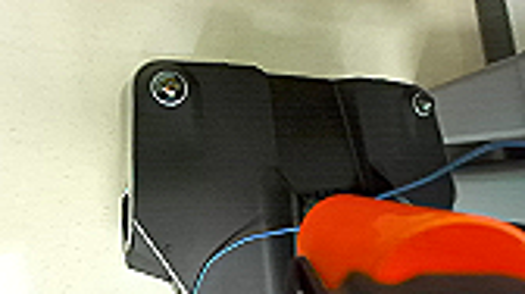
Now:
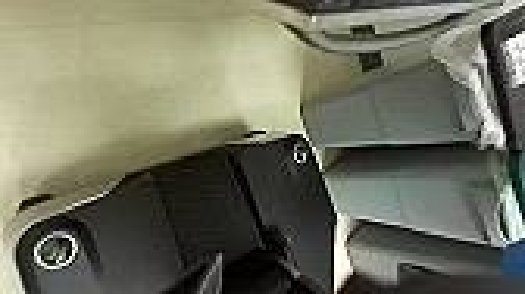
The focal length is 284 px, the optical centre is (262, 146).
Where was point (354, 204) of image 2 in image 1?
hidden
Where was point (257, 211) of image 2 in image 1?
[363, 143]
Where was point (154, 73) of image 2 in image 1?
[273, 20]
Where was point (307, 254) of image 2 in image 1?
hidden
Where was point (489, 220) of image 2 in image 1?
out of view
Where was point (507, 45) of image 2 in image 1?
out of view
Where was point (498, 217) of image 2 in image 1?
out of view
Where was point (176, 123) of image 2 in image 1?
[282, 70]
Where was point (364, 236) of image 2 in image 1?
hidden
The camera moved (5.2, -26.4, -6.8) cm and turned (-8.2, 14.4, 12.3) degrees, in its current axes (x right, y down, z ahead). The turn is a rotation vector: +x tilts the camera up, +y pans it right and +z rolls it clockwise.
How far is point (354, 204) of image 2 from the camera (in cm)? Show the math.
In image 1: hidden, so can't triangulate
Depth ≈ 110.7 cm
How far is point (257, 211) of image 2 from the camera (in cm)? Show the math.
In image 1: (363, 143)
Lens distortion: small
With the camera's turn undone = (363, 143) rotated by (8.2, -14.4, -12.3) degrees = (282, 90)
Disparity in y = 90 − 211 = -121 px
Pixels from centre = 90 − 146 = -56 px
Depth = (focal length × move down − pixels from centre × move ahead) / disparity = (284 × (-26.4) − (-56) × (-6.8)) / (-121) = (-7497.6 − 380.8) / (-121) = -7878.4 / (-121) = 65.1 cm
